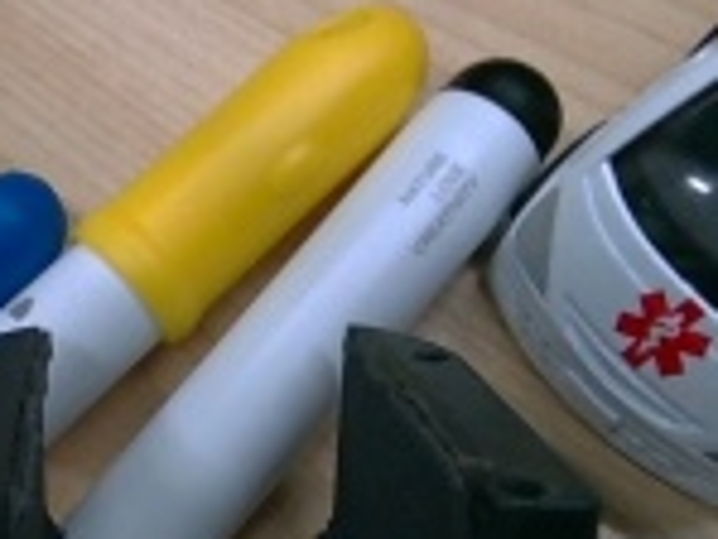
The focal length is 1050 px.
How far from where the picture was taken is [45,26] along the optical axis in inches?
5.41

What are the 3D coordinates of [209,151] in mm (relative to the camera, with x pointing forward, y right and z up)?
(117, -17, 13)

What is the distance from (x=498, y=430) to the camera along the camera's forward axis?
0.257 feet

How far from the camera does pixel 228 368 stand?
11.0 cm

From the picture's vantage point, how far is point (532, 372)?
128 millimetres

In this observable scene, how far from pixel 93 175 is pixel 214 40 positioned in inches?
0.98

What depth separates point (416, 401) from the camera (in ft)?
0.268

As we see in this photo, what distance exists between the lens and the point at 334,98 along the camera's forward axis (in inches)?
4.80

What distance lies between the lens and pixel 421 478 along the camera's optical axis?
77 millimetres

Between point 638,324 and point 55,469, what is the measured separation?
63mm

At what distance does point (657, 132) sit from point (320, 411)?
4.3cm

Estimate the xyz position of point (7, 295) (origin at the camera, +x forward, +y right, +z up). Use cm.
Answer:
(11.3, -3.9, -0.3)

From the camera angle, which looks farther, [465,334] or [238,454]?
[465,334]

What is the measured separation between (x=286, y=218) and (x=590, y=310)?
3.3 cm

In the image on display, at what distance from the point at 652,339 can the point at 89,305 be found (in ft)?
0.185

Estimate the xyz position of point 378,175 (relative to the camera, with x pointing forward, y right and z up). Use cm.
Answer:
(12.1, 0.2, 1.0)

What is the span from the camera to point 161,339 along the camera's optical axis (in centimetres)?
11.5

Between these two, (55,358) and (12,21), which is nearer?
(55,358)

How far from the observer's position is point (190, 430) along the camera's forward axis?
10.7 cm

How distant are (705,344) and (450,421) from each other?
0.130ft
